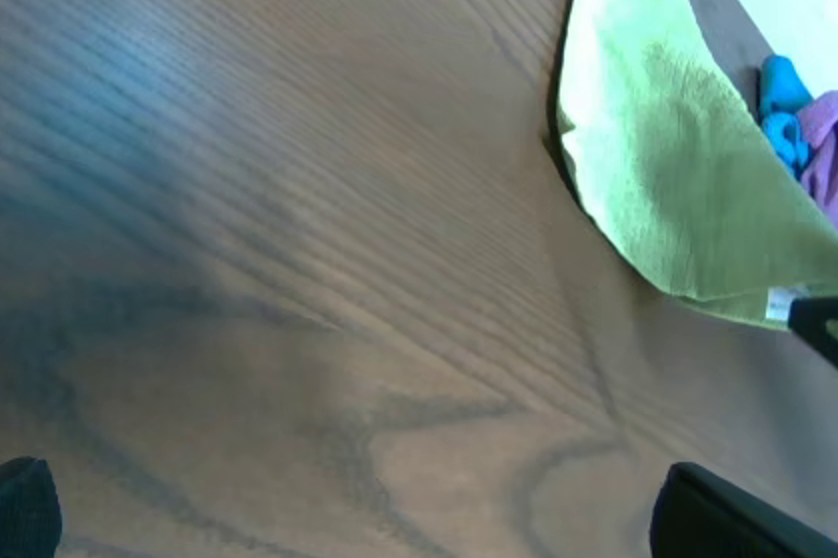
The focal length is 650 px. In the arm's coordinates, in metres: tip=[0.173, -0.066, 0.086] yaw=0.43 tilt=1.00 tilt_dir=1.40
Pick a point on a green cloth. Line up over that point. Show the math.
Green cloth: pixel (711, 221)
Going straight down, the gripper lands at: (89, 480)
Offset right in the image ≈ 0.323 m
Offset up in the image ≈ 0.145 m
Image right, in the arm's axes = (cos(yaw), sin(yaw)) = (cos(0.43), sin(0.43)) = (0.909, 0.417)
Image up, in the arm's axes = (-sin(yaw), cos(yaw)) = (-0.417, 0.909)
Move = offset right · image right + offset up · image up = 0.323 · (0.909, 0.417) + 0.145 · (-0.417, 0.909) = (0.233, 0.266) m
Goal = tip + move = (0.173, -0.066) + (0.233, 0.266) = (0.406, 0.200) m
Length of the move = √(0.233² + 0.266²) = 0.354 m
Lined up before the move (within 0.02 m)? 0.354 ≥ 0.02, so no
